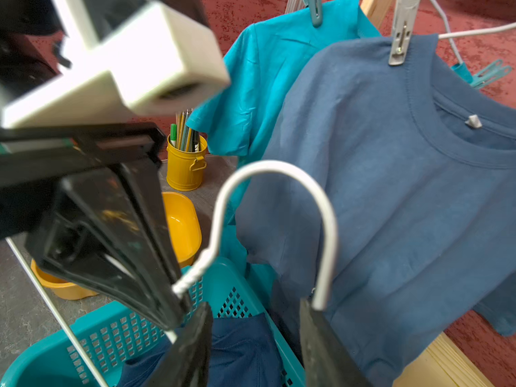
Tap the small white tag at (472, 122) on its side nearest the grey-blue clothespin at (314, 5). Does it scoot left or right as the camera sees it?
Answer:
right
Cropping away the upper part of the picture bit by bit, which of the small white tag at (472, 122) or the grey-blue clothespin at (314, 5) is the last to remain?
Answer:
the small white tag
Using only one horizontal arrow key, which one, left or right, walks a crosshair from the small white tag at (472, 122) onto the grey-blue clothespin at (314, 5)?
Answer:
left
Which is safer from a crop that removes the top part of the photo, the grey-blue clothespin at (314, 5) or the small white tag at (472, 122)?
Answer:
the small white tag
